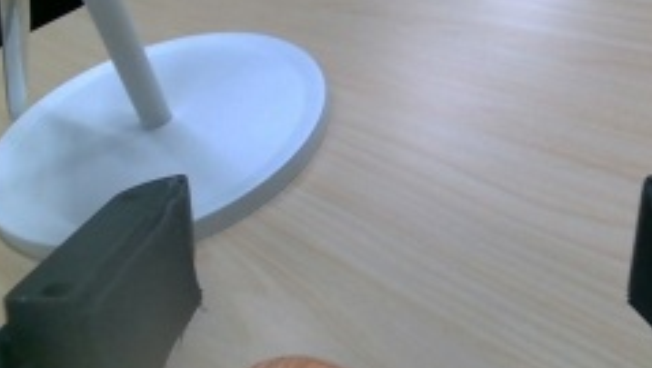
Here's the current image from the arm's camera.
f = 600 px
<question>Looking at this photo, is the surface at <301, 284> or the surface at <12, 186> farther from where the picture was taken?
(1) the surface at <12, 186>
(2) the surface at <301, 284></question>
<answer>(1) the surface at <12, 186></answer>
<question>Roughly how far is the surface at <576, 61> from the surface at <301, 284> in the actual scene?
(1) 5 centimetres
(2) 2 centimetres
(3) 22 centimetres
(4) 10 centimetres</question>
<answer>(3) 22 centimetres</answer>
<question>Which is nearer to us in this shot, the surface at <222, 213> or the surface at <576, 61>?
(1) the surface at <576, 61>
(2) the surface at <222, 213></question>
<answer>(2) the surface at <222, 213></answer>
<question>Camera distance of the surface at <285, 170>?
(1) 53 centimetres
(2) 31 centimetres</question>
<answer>(2) 31 centimetres</answer>
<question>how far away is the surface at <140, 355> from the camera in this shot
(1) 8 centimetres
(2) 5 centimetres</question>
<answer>(1) 8 centimetres</answer>
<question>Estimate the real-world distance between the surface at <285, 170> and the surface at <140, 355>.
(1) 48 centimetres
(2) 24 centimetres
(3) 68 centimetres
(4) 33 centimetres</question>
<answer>(2) 24 centimetres</answer>
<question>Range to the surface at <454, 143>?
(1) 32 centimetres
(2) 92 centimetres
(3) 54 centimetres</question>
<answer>(1) 32 centimetres</answer>
